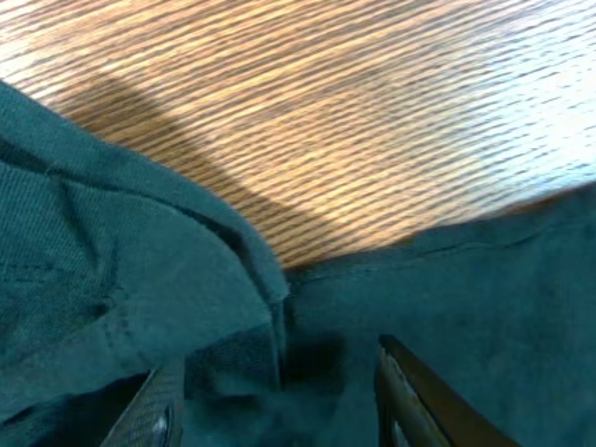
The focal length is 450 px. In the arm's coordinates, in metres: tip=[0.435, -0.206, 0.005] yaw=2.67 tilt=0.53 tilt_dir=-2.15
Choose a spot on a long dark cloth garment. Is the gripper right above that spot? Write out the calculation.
Long dark cloth garment: at (93, 273)
Where the gripper would land: (277, 352)
Error right in the image ≈ -0.039 m
Error up in the image ≈ 0.018 m
Image right, in the arm's axes = (cos(yaw), sin(yaw)) = (cos(2.67), sin(2.67)) = (-0.891, 0.454)
Image up, in the arm's axes = (-sin(yaw), cos(yaw)) = (-0.454, -0.891)
Move = error right × image right + error up × image up = -0.039 × (-0.891, 0.454) + 0.018 × (-0.454, -0.891) = (0.027, -0.034) m
New position = tip + move = (0.435, -0.206) + (0.027, -0.034) = (0.462, -0.240) m
Length of the move = √(0.027² + (-0.034)²) = 0.043 m
Lined up (within 0.02 m)? 0.043 ≥ 0.02, so no
